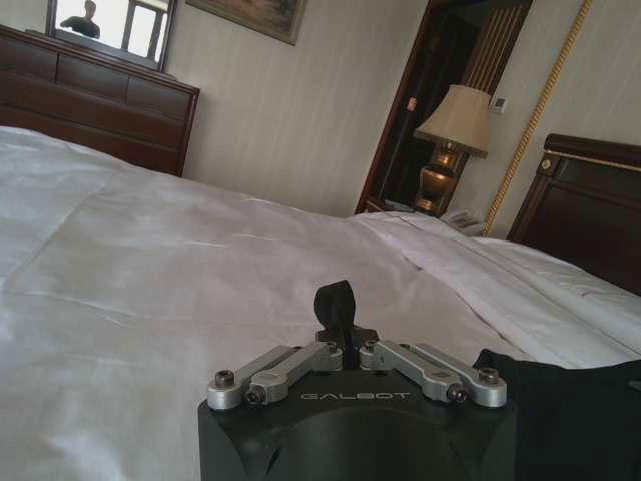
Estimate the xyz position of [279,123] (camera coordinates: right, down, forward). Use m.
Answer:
(-0.344, -0.986, 3.178)

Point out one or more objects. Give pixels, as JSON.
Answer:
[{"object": "shirt", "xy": [566, 415]}]

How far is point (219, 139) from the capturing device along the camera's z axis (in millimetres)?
3073

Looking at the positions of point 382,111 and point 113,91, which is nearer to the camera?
point 113,91

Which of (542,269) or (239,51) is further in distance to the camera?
(239,51)

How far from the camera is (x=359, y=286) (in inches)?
31.19

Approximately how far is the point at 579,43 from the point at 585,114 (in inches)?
15.25

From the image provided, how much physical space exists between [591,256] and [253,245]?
150.7 centimetres

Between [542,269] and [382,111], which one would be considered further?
[382,111]

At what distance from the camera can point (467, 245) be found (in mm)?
1251

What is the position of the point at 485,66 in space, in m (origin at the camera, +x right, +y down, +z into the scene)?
(0.997, -1.102, 2.407)

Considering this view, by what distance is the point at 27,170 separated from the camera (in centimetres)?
81.9

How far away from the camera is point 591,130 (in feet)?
5.772

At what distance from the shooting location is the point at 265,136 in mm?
3179

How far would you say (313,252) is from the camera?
921 mm

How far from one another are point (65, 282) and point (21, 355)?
0.473 ft

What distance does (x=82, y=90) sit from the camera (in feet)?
7.405

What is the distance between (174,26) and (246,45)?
0.501 meters
